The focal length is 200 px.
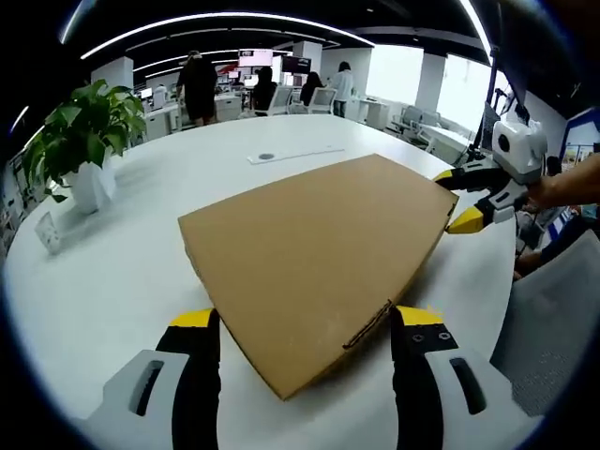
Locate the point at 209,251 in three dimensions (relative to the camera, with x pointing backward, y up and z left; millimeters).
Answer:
(-116, -18, 62)

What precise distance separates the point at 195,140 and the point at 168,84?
6.23 meters

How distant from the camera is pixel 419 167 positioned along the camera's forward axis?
54.5 centimetres

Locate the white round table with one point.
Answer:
(122,281)

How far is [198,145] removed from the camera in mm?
562

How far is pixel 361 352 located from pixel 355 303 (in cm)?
10.2

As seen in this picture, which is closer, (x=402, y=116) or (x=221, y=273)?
(x=221, y=273)

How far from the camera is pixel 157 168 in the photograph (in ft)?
1.41

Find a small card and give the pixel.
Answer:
(50, 232)

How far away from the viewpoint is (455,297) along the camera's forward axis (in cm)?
19.8

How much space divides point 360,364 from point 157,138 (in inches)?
126.52

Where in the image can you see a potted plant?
(84, 141)

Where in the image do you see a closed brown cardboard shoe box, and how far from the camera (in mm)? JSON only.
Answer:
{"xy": [309, 248], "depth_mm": 125}

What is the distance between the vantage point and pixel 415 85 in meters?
3.47

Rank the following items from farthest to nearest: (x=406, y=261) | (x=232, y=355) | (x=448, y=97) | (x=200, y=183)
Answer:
(x=448, y=97) > (x=200, y=183) > (x=232, y=355) > (x=406, y=261)

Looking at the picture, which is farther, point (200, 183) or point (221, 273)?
point (200, 183)

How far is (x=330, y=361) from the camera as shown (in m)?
0.07

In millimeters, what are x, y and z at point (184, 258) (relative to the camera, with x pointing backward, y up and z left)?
(-223, -46, 161)

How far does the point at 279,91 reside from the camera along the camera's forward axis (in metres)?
2.11

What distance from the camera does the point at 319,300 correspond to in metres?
0.10

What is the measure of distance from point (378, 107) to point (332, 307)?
5.03 meters

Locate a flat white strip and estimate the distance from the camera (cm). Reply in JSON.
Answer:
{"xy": [290, 155], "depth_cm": 49.8}
